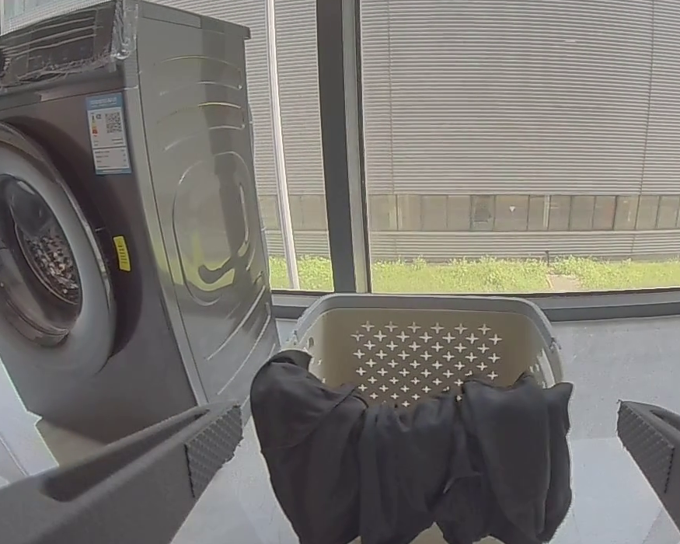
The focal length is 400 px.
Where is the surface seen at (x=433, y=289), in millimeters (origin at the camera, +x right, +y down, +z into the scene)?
(289, 58, 1248)

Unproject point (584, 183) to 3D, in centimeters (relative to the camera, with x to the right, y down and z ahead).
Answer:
(69.3, -23.9, 99.7)

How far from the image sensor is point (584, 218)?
3.421ft

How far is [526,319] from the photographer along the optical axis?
1.992ft

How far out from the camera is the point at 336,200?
3.360 ft

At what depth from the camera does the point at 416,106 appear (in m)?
1.01

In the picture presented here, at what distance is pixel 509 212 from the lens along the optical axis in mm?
1087

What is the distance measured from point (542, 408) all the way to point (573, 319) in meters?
0.86

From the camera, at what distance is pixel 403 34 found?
0.93 meters

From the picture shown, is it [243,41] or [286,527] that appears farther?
[243,41]

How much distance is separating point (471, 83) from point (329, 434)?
0.91 meters

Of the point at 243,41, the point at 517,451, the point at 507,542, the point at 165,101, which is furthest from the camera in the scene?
the point at 243,41

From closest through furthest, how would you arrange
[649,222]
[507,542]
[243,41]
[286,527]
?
[507,542], [286,527], [243,41], [649,222]

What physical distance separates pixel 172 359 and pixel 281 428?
0.28 metres

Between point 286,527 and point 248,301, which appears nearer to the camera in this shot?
point 286,527

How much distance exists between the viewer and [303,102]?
105.3cm

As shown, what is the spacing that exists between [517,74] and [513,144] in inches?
7.56

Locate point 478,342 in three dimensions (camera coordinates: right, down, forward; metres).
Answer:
(0.233, 0.126, 0.670)

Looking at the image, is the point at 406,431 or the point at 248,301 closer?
the point at 406,431

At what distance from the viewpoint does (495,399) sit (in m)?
0.43

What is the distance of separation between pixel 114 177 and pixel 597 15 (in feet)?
3.78

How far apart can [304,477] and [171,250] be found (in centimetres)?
38.2

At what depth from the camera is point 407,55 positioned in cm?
95.6
